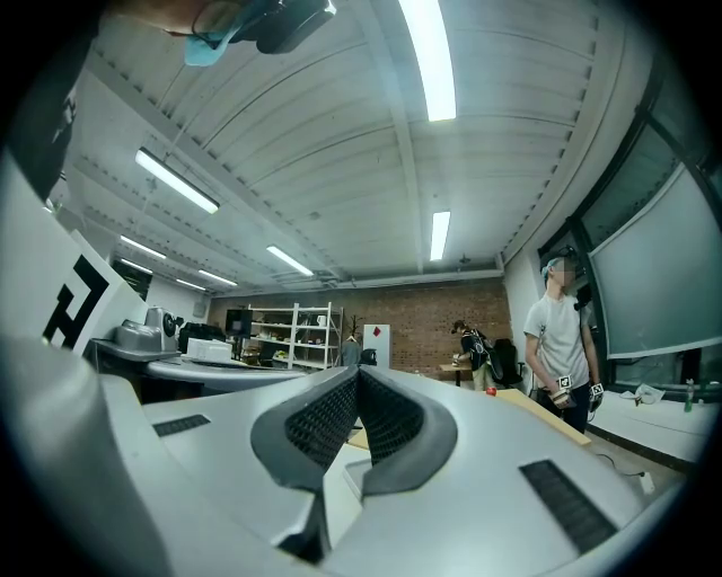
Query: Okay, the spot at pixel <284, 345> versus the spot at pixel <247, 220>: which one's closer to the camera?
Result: The spot at pixel <247, 220>.
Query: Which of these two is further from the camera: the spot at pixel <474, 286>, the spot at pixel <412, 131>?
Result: The spot at pixel <474, 286>.
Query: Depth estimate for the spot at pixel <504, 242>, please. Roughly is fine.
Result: Around 2.6 m.
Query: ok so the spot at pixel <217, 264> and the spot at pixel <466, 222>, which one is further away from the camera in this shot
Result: The spot at pixel <217, 264>.
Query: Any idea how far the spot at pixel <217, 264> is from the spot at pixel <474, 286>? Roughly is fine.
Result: Around 6.6 m.
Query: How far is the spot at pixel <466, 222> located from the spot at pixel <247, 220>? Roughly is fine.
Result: Around 3.4 m.
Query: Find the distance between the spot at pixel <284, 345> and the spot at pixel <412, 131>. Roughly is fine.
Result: Around 4.8 m.
